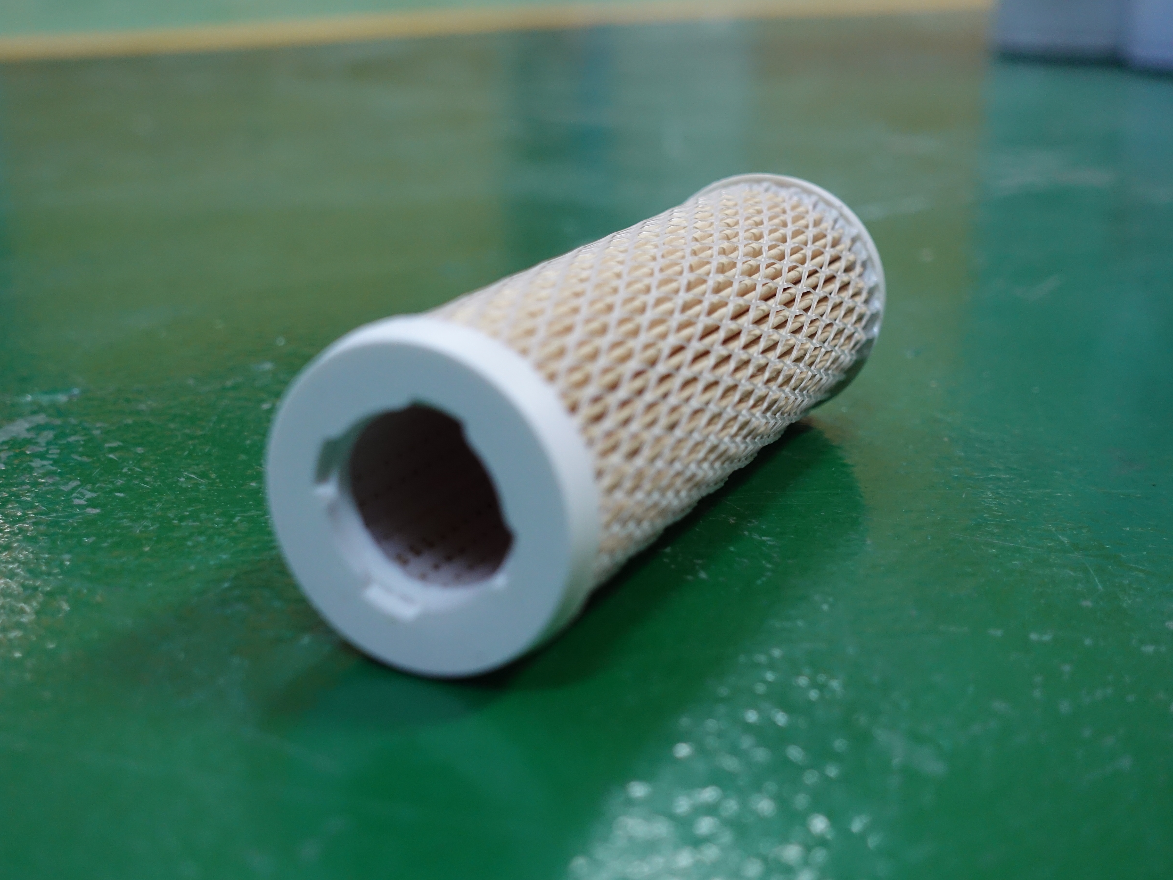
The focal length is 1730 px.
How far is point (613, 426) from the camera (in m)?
0.376
